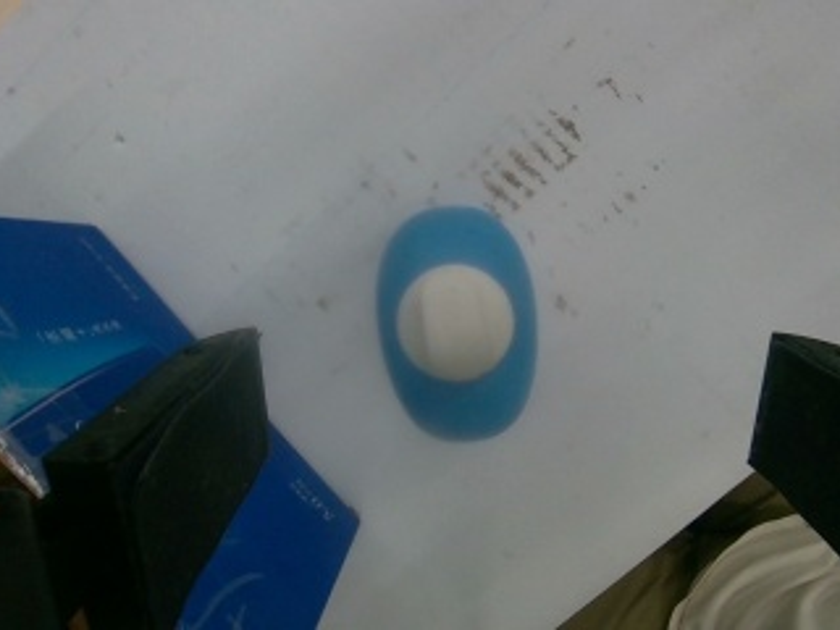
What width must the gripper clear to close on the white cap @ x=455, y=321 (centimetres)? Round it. 3 cm.
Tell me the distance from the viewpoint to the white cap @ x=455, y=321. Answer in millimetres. 155 mm.
